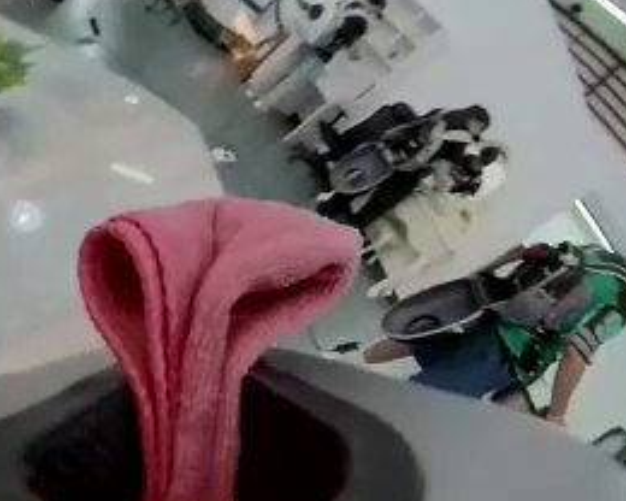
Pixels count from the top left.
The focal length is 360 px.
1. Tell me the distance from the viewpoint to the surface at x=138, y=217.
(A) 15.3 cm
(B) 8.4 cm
B
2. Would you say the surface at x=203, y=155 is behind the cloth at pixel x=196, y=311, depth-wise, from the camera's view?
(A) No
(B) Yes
B
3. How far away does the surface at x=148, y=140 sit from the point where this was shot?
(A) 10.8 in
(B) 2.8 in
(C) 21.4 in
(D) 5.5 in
C
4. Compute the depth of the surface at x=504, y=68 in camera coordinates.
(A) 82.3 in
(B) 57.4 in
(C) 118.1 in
C
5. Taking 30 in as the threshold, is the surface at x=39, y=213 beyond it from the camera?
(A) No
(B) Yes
A
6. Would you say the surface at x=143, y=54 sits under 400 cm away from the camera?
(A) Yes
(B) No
A
